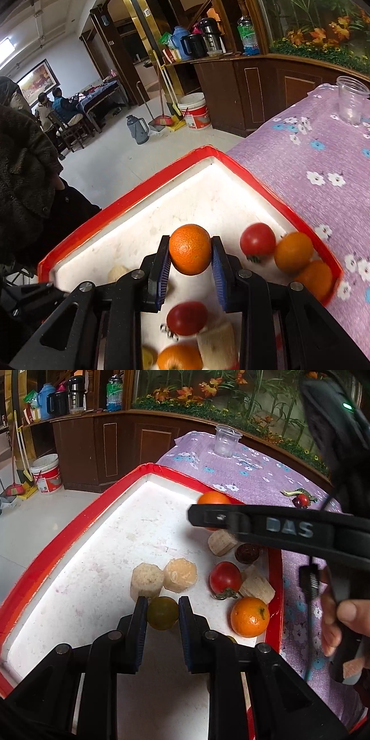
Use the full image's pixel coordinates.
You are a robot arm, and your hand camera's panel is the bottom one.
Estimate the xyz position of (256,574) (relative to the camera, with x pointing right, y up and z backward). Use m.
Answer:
(0.067, -0.017, -0.153)

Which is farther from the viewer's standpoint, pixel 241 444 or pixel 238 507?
pixel 241 444

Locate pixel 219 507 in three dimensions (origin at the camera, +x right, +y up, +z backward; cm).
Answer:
(2.5, 3.3, -12.0)

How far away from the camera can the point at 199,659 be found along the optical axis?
0.223 feet

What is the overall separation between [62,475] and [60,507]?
356 mm

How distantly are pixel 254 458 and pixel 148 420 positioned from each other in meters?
0.93

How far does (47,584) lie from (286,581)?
0.889 feet

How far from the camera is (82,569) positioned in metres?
0.14

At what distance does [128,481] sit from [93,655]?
192 mm

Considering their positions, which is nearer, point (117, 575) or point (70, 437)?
point (117, 575)

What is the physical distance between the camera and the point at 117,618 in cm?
12.3

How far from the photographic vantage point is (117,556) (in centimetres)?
15.5

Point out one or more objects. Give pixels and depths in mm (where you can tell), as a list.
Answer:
- orange [212,497]: 143 mm
- tomato [225,578]: 143 mm
- dark fruit [247,554]: 187 mm
- clear plastic cup [226,440]
- small green-yellow round fruit [162,615]: 112 mm

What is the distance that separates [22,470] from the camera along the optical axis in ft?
3.55

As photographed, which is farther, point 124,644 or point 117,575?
point 117,575

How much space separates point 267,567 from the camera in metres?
0.20

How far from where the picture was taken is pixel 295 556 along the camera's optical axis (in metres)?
0.24

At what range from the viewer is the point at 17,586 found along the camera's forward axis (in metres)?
0.08
